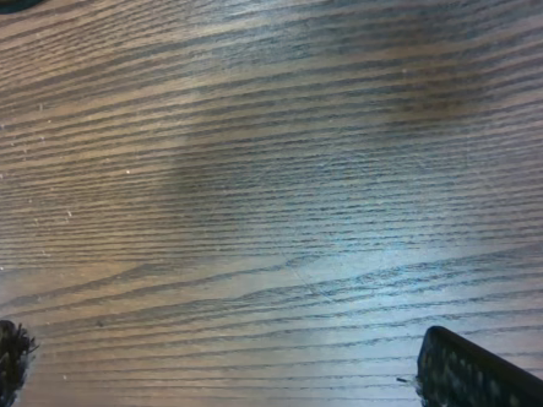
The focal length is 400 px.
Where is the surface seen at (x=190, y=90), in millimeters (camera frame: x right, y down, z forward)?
(-30, -43, 146)

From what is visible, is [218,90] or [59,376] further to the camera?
[59,376]

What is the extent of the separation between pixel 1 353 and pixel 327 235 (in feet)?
0.38

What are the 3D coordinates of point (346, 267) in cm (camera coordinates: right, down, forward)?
(3.0, 2.6, 16.7)

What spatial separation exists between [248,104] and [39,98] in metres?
0.09

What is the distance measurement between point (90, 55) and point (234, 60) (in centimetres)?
5.8

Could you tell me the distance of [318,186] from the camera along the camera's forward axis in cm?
15.4

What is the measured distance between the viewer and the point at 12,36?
148mm

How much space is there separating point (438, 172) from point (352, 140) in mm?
31

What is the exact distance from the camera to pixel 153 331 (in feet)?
0.67

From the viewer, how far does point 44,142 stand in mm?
167

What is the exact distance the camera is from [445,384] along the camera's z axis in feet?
0.30

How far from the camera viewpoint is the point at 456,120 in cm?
13.6

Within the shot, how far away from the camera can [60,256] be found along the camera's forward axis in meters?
0.20

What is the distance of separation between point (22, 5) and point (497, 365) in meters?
0.18

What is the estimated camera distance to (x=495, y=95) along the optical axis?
130 mm

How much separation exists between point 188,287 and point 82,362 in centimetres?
10.2

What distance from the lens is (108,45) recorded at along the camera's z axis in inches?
5.66

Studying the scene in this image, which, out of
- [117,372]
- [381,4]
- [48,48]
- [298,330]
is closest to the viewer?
[381,4]

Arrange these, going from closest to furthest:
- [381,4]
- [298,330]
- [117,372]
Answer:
[381,4] < [298,330] < [117,372]

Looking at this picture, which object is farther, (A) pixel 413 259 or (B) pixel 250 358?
(B) pixel 250 358

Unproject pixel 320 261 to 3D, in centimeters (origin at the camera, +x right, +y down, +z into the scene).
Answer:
(2.0, 2.4, 16.8)

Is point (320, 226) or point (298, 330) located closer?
point (320, 226)
